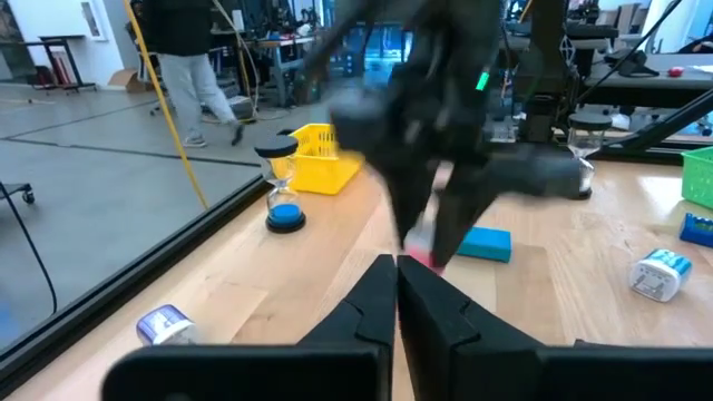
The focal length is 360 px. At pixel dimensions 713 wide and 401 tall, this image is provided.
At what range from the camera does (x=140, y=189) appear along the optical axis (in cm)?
252.5

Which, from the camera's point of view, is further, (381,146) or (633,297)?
(633,297)

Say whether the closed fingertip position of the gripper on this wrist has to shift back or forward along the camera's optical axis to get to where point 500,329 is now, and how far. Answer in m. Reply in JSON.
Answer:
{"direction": "back", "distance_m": 0.046}

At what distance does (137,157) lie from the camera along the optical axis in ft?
10.307

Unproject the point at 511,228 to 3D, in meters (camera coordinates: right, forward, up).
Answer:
(0.167, 0.394, -0.027)

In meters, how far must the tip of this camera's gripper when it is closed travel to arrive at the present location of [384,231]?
0.291

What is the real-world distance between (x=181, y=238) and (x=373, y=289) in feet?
1.119

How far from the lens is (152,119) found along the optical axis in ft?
14.042

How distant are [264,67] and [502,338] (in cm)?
479.8

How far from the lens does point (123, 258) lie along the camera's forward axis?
1774 millimetres

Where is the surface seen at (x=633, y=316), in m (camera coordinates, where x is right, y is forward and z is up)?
(0.211, 0.275, -0.087)

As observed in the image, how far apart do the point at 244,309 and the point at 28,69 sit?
7297 millimetres

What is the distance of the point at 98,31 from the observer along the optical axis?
5.310 metres

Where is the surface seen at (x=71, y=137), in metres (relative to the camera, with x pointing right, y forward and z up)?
(-3.009, 3.734, 0.698)

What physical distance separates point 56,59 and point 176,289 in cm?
710.0

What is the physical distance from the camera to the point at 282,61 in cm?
438.8

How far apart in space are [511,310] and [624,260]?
0.143 metres

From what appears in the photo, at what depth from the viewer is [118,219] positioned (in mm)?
2133

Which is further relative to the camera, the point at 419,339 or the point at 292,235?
the point at 292,235

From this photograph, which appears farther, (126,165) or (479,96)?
(126,165)

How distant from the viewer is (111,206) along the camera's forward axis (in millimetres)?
2305

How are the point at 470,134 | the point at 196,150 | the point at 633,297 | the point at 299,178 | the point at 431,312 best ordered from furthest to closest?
the point at 196,150
the point at 299,178
the point at 633,297
the point at 470,134
the point at 431,312

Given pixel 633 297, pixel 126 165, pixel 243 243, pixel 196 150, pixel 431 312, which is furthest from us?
pixel 196 150

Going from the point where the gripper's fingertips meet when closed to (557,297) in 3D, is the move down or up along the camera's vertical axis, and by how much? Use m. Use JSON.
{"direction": "down", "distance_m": 0.059}

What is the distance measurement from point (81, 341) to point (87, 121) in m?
5.153

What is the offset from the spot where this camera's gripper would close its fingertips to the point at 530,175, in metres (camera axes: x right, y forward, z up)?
(0.079, 0.078, 0.034)

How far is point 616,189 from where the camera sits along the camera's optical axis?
47.0 centimetres
